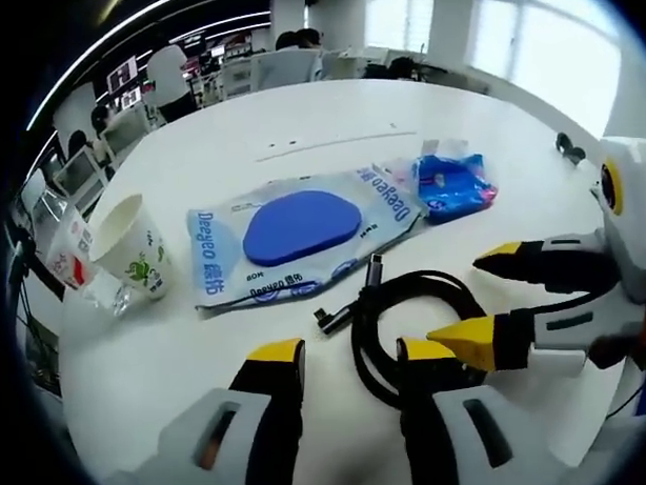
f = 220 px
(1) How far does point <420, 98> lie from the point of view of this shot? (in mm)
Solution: ~560 mm.
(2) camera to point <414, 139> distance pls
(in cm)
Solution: ~33.8 cm.
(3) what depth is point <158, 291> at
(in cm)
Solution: ~16.5 cm.
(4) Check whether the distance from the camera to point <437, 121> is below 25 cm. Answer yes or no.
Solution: No.
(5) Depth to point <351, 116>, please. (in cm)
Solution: ~41.4 cm.
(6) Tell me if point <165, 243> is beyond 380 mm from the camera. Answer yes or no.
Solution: No.
